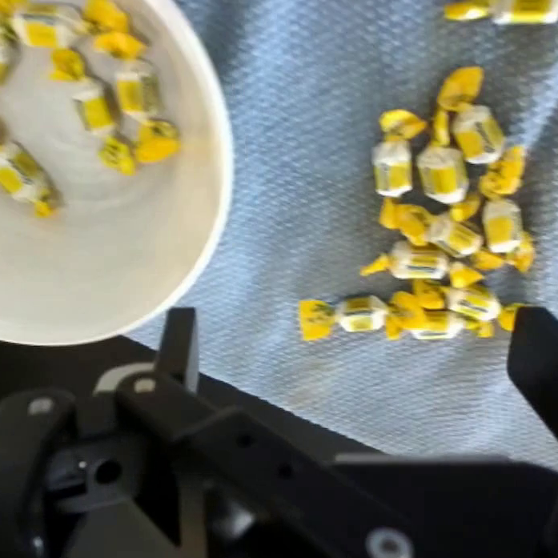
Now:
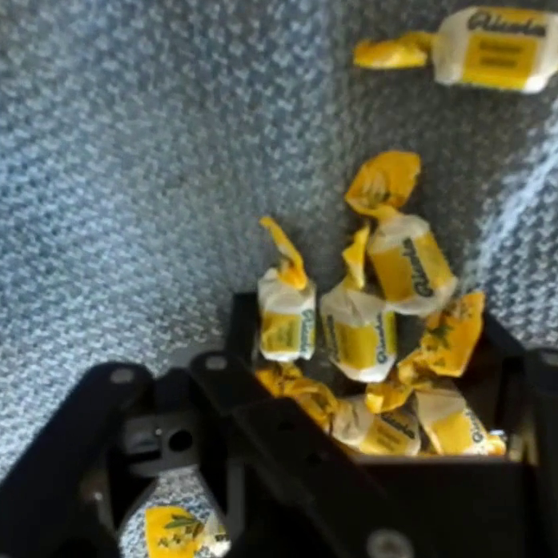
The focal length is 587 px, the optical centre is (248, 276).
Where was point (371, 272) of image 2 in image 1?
[453, 140]
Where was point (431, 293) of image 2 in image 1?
[493, 150]
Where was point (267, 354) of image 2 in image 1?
[383, 192]
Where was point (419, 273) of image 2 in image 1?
[485, 140]
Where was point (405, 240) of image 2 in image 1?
[476, 122]
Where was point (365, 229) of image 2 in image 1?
[446, 117]
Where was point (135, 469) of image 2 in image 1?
on the gripper
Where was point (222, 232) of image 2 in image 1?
[348, 122]
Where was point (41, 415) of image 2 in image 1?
[242, 245]
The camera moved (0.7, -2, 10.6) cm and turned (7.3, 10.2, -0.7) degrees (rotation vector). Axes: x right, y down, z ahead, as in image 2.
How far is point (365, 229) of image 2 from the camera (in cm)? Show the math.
Match in image 1: (446, 117)
Lens distortion: small
Corrected for the turn = (446, 117) rotated by (-7.3, -10.2, 0.7) degrees = (333, 202)
Shift in x = 333 − 365 = -32 px
Pixels from centre = 333 − 248 = 85 px
Depth = (focal length × move right − pixels from centre × move ahead) / shift = (587 × 0.7 − 85 × 10.6) / (-32) = (410.9 − 901) / (-32) = -490.1 / (-32) = 15.3 cm
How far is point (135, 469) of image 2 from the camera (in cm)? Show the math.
Match in image 1: it moves with the camera, so can't triangulate
Depth ≈ 11.5 cm
